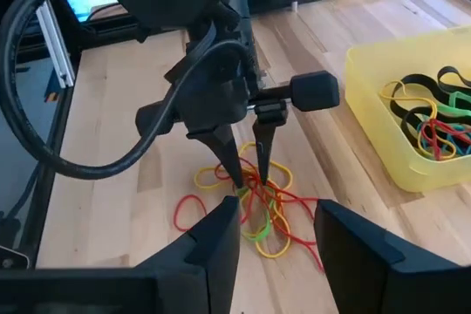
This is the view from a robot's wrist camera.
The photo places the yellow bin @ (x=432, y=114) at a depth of 31 centimetres.
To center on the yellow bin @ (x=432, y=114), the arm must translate right.
